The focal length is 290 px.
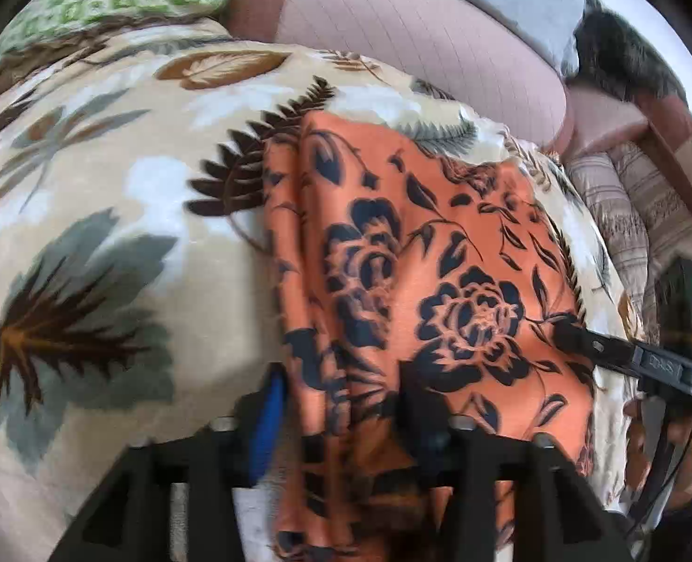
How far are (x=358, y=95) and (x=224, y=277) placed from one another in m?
0.258

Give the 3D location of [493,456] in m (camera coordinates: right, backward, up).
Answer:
(0.041, -0.060, -0.047)

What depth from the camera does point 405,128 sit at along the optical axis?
266mm

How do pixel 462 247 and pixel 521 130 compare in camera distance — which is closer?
pixel 462 247

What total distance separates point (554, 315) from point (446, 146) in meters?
0.216

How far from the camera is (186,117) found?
0.580 ft

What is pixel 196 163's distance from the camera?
15.8 centimetres

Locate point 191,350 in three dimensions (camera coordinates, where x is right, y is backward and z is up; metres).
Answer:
(-0.068, -0.111, -0.030)

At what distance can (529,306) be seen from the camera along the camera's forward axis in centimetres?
15.5

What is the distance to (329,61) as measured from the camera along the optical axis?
0.984 feet

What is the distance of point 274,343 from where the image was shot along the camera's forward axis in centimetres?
12.7

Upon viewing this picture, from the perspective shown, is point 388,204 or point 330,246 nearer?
point 330,246

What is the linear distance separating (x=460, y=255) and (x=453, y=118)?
29.7 cm

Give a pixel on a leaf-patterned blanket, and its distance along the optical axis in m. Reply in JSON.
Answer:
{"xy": [105, 199], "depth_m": 0.123}

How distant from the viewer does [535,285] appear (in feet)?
0.542

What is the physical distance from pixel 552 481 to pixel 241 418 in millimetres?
91

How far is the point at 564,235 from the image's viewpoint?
1.058 ft

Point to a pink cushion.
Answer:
[409, 31]

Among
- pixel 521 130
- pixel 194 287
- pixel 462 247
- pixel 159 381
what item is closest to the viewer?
pixel 159 381
